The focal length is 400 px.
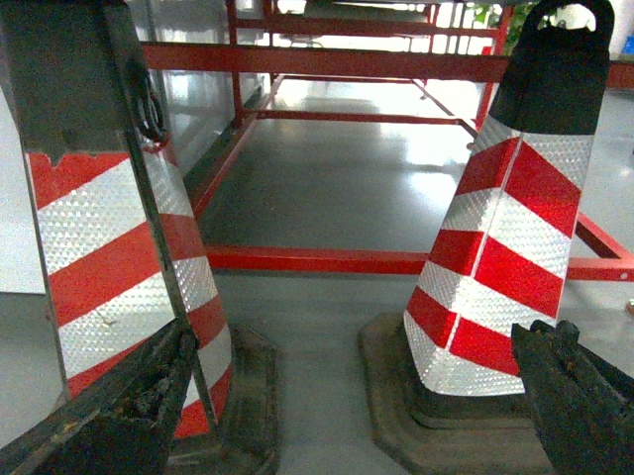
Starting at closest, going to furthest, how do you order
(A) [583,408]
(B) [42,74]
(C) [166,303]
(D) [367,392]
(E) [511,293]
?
(A) [583,408]
(B) [42,74]
(C) [166,303]
(E) [511,293]
(D) [367,392]

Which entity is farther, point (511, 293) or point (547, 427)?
point (511, 293)

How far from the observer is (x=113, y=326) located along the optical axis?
0.46m

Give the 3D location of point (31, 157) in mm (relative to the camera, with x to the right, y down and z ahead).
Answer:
(-286, -87, 386)

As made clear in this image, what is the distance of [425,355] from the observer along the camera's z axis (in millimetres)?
662

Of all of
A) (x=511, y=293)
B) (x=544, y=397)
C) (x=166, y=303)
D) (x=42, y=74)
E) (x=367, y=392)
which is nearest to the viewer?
(x=544, y=397)

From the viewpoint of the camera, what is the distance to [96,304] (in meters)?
0.45

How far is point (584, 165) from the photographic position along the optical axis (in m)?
0.50

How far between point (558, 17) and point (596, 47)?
59 mm

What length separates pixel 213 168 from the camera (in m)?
1.34

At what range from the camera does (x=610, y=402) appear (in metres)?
0.07

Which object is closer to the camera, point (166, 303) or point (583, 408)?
point (583, 408)

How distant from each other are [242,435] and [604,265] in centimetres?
85.7

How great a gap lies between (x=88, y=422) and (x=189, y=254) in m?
0.47

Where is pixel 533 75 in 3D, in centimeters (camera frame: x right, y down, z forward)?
(24.0, -19.9, 46.1)

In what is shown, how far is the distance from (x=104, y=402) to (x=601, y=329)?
1128 millimetres

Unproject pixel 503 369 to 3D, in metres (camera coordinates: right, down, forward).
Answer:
(0.278, 0.193, 0.627)

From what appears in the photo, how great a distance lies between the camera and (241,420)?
0.64 m

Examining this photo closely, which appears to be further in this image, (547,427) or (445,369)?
(445,369)

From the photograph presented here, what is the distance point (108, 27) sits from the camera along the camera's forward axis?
355 mm

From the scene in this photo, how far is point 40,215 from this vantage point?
1.342 feet

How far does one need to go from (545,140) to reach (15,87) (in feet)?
1.83

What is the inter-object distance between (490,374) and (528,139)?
1.194ft
